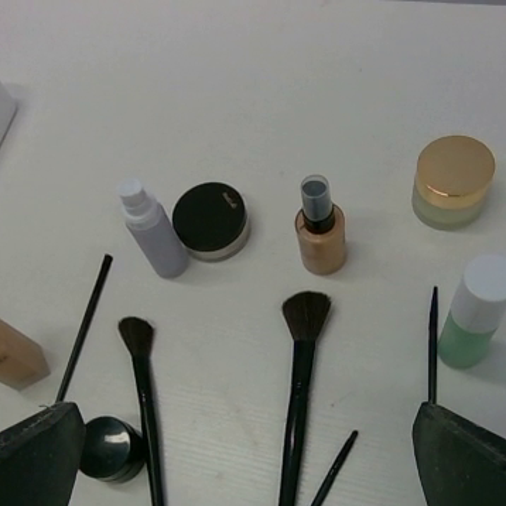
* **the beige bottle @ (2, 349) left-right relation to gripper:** Left.
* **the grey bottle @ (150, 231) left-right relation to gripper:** Left.
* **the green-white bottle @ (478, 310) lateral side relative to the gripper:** Right.
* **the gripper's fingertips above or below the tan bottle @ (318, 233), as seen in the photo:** Below.
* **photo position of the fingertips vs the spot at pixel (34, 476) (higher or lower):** Higher.
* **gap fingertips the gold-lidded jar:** 0.324 m.
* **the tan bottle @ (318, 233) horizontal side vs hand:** Right.
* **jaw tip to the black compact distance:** 0.326 m.
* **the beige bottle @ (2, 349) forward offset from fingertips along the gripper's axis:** 0.176 m.
